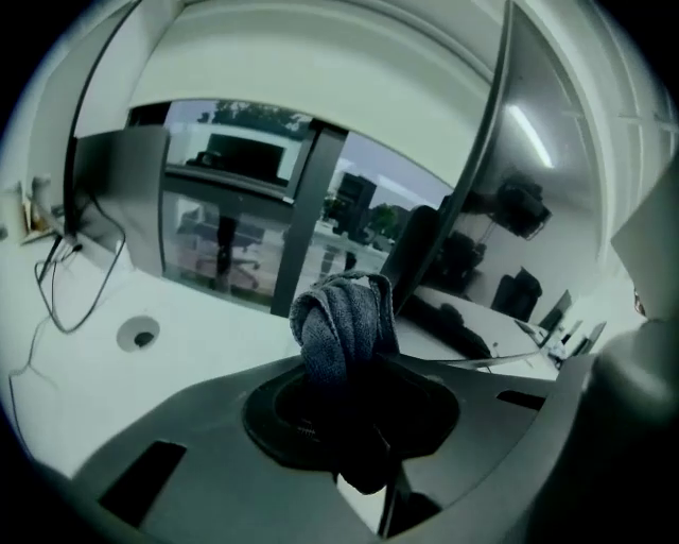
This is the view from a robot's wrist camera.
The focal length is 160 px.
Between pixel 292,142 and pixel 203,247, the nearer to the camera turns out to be pixel 292,142.
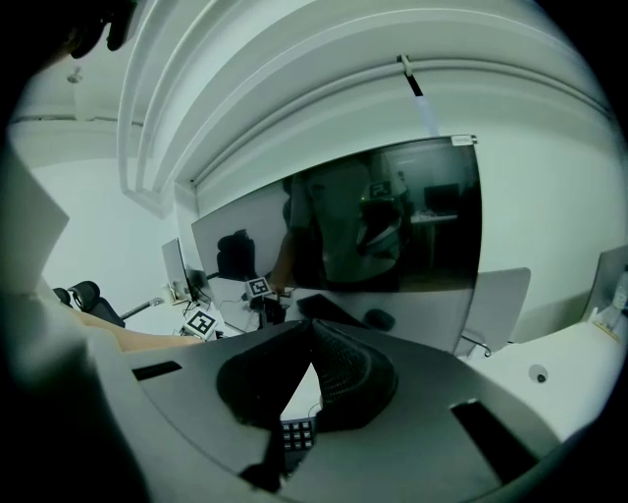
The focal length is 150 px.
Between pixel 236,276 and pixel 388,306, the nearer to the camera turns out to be pixel 388,306.
